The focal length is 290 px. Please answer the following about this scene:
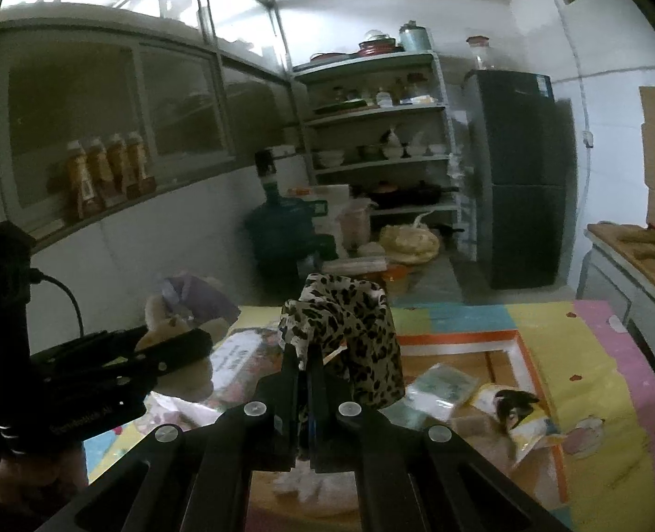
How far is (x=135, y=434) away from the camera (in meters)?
0.258

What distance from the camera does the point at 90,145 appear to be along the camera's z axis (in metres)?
0.435

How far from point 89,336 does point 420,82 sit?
7.413 feet

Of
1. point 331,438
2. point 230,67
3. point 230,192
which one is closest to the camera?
point 331,438

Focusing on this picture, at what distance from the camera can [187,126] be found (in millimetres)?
895

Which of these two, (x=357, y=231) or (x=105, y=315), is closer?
(x=105, y=315)

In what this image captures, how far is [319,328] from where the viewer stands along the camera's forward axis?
4.85 inches

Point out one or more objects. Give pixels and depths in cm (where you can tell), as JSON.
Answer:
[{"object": "colourful foam floor mat", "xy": [589, 368]}, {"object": "shallow orange-rimmed box", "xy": [464, 336], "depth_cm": 30.9}]

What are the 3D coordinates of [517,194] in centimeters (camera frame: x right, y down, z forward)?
(120.8, -46.0, 147.4)

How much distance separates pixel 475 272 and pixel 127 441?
2289 mm

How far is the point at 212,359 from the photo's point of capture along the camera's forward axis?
306 millimetres

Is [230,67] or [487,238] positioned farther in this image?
[487,238]

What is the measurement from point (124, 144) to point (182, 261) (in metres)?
0.378

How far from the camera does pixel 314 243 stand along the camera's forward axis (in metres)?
1.117

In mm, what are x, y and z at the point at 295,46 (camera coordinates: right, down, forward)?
(-222, -1817, 1840)

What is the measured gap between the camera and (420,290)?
1.031 m

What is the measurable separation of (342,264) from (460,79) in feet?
5.895

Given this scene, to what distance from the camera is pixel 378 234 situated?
1.600 meters
